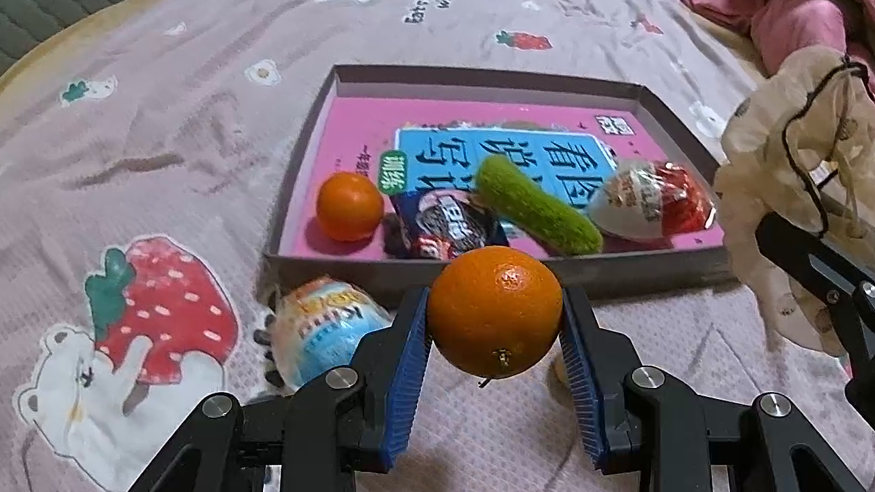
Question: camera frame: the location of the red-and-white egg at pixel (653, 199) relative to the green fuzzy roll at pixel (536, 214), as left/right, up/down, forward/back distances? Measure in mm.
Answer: 70 mm right, 6 mm up and 33 mm forward

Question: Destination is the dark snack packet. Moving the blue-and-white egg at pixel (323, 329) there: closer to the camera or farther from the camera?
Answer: farther

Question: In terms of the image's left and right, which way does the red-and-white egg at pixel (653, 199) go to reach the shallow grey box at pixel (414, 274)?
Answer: left

